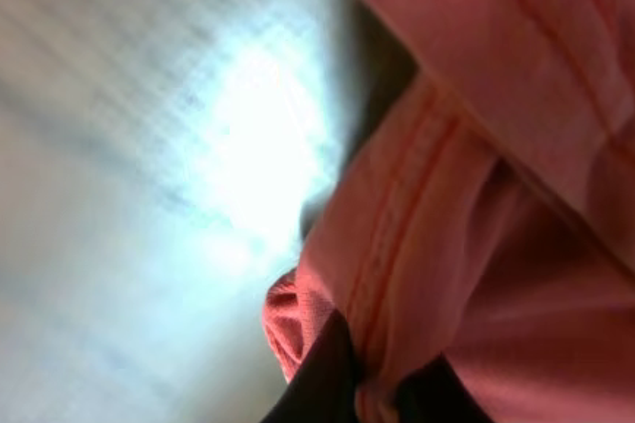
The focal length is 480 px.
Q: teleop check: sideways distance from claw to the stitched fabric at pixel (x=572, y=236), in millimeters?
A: For the fingers to line up with the stitched fabric at pixel (x=572, y=236), the hand should shift 46 mm right.
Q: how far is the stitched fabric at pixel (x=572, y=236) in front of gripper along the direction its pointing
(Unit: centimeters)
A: Depth-wise, along the approach, the stitched fabric at pixel (x=572, y=236) lies in front of the fingers by 1.8 cm.
